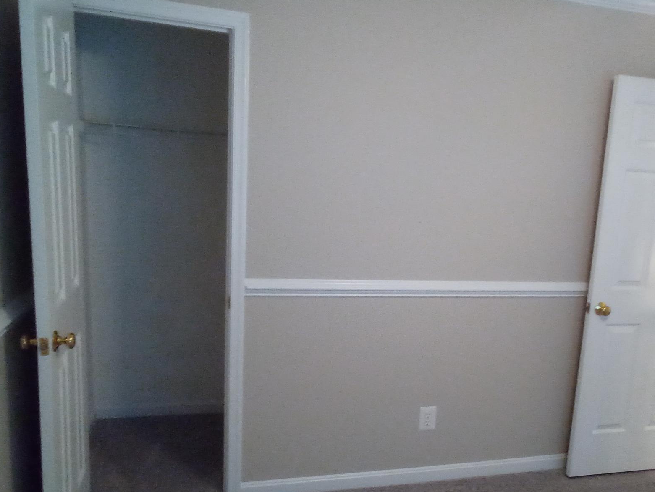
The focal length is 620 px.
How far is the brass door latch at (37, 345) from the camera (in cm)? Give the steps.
Edges: (19, 343), (49, 347)
Physical span ≈ 9.7 cm
Apparent span = sqrt((49 - 19)^2 + (347 - 343)^2) = 30 px
Distance = focal length * physical span / apparent span = 620 * 9.7 / 30 = 200.5 cm
